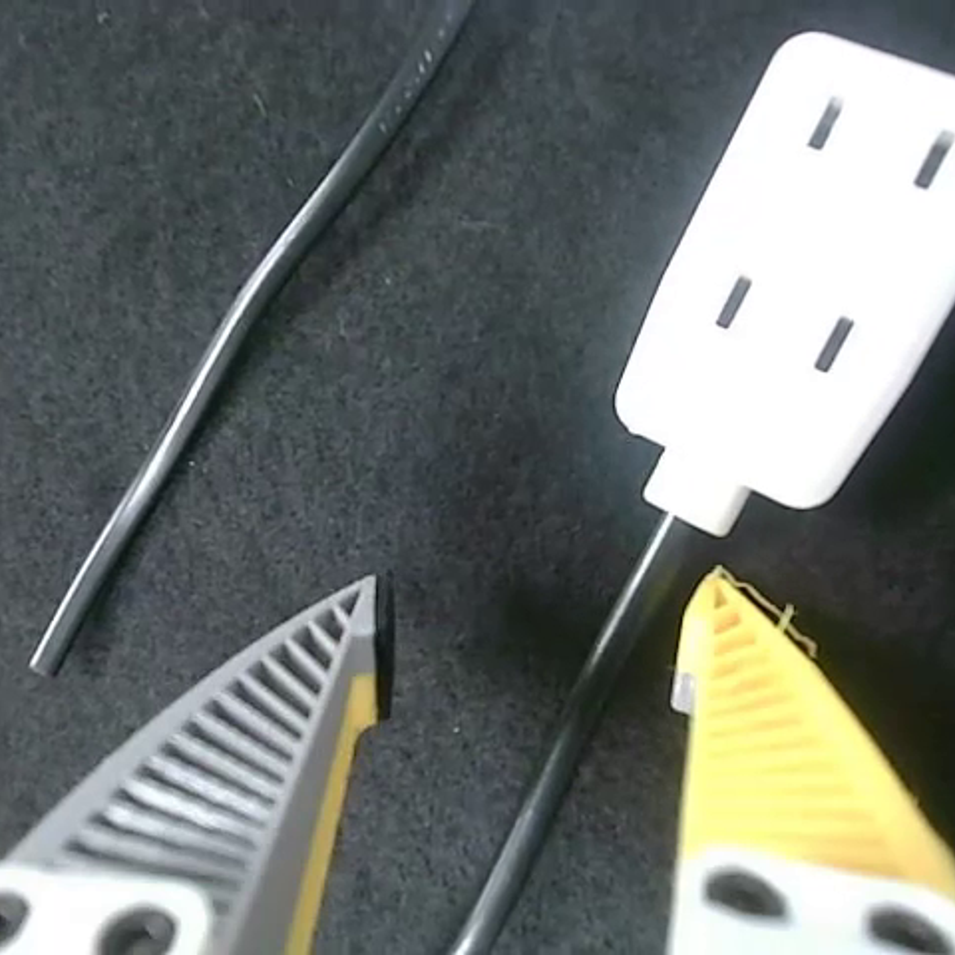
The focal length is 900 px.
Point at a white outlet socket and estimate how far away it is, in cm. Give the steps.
Pixel: (830, 261)
Edges: (729, 457), (924, 66)
Apparent span = sqrt((924 - 729)^2 + (457 - 66)^2) = 437 px
Real span: about 4.8 cm
Depth = focal length * real span / apparent span = 900 * 4.8 / 437 = 9.9 cm
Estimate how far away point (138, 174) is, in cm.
15.5
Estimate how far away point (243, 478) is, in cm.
14.8
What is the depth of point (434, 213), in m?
0.14
